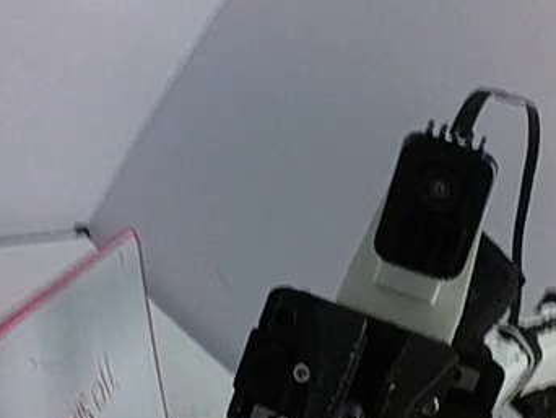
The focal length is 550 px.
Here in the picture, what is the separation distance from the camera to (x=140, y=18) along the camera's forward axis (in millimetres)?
821

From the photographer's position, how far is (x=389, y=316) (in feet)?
0.673

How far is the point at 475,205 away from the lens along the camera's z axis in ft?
0.607

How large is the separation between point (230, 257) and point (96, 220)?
0.313 meters

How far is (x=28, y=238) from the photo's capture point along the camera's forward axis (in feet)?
2.896

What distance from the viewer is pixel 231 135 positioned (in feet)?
3.136

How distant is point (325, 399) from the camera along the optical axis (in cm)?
14.6

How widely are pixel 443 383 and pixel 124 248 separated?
1.277 ft

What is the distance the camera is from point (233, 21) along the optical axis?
94.7 centimetres

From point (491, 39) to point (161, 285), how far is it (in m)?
0.715

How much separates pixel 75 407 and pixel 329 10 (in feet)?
2.393

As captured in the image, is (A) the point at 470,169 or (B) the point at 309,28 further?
(B) the point at 309,28

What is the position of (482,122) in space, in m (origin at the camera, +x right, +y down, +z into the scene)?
(0.303, -0.129, 0.780)

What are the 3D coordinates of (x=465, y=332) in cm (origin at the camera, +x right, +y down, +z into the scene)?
(9.3, 6.2, 26.1)

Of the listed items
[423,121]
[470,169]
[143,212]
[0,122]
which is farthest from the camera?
[143,212]

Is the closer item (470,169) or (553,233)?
(470,169)

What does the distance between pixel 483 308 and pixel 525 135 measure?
0.576 m

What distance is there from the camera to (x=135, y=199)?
1.039 meters

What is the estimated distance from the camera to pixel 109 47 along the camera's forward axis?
0.811 m

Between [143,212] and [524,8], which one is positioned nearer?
[524,8]

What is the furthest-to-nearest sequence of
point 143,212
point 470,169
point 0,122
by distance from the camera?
point 143,212 → point 0,122 → point 470,169

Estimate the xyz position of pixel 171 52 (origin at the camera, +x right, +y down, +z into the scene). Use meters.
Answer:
(-0.190, -0.274, 0.943)

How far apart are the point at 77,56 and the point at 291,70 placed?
352mm
